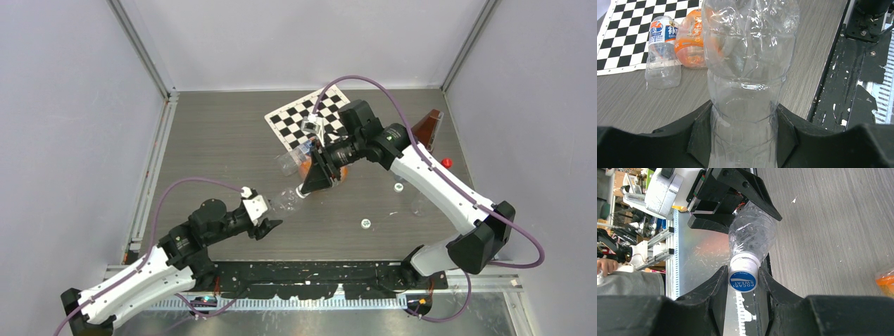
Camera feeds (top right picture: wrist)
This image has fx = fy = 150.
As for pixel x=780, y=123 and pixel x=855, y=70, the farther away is pixel x=855, y=70.
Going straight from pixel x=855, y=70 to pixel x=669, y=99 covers 42.3 centimeters.
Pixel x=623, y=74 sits 39.7 centimeters from the camera.
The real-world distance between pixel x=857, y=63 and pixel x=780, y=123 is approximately 32.9 centimeters.
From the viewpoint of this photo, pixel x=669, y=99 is 35.2 centimeters away.
